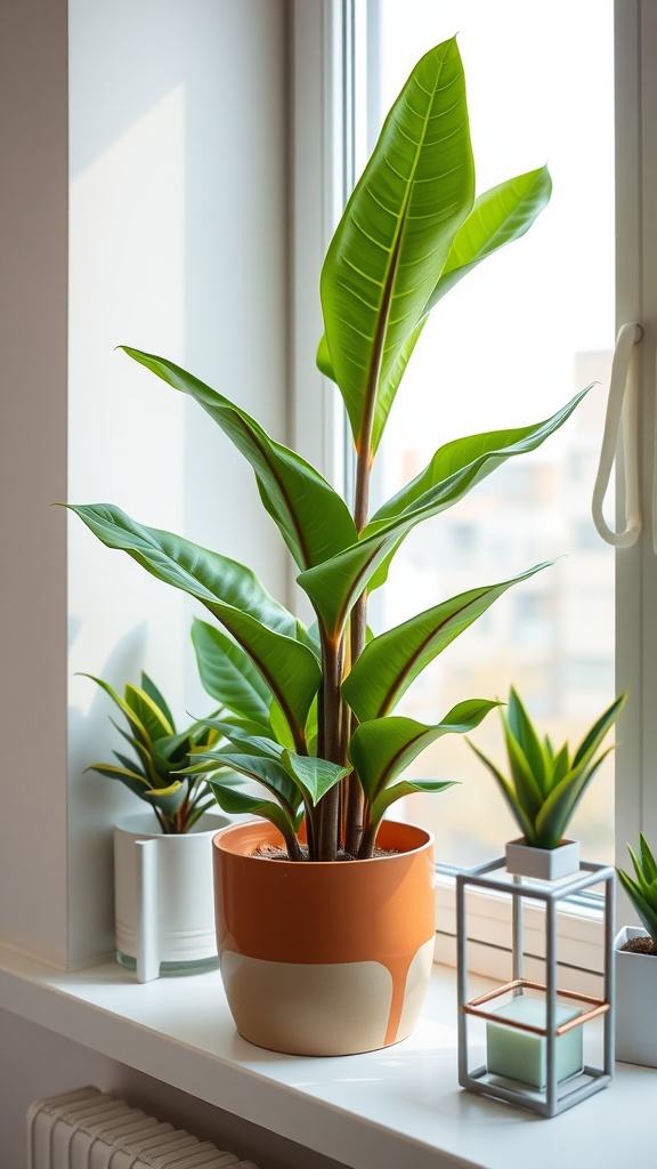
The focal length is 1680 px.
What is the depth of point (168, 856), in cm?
146.3
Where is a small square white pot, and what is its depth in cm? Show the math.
Location: (543, 860)
Edge pixels: (507, 860), (578, 861)
Span in pixels = √((578 - 507)² + (861 - 860)²) = 71 px
Real span ≈ 5.2 cm
Distance from the camera = focal length × real span / span in pixels = 1680 × 5.2 / 71 = 123.0 cm
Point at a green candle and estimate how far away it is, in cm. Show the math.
Location: (529, 1045)
Edge pixels: (486, 1037), (581, 1050)
Span in pixels = √((581 - 486)² + (1050 - 1037)²) = 96 px
Real span ≈ 7.0 cm
Distance from the camera = focal length × real span / span in pixels = 1680 × 7.0 / 96 = 122.5 cm
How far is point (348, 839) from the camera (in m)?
1.33
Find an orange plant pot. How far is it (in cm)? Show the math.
Location: (325, 940)
Edge pixels: (218, 921), (430, 961)
Span in pixels = √((430 - 218)² + (961 - 921)²) = 216 px
Real span ≈ 16.5 cm
Distance from the camera = focal length × real span / span in pixels = 1680 × 16.5 / 216 = 128.3 cm
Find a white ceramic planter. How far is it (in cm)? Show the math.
Location: (164, 896)
Edge pixels: (151, 813), (167, 973)
Span in pixels = √((167 - 151)² + (973 - 813)²) = 161 px
Real span ≈ 14.1 cm
Distance from the camera = focal length × real span / span in pixels = 1680 × 14.1 / 161 = 147.1 cm
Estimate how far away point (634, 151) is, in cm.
134.8
